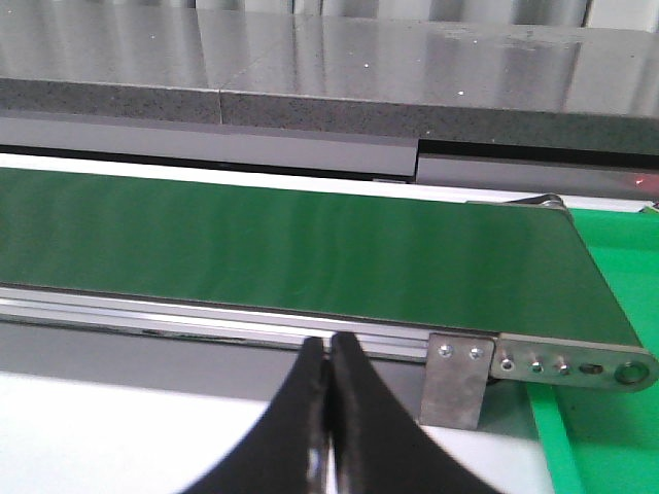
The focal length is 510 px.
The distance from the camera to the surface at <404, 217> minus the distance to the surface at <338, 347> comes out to 26.8 cm.
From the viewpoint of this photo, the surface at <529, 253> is 33.6 cm away.
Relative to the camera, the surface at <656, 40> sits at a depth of 92.1 cm.
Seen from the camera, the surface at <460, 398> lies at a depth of 29.1 cm.
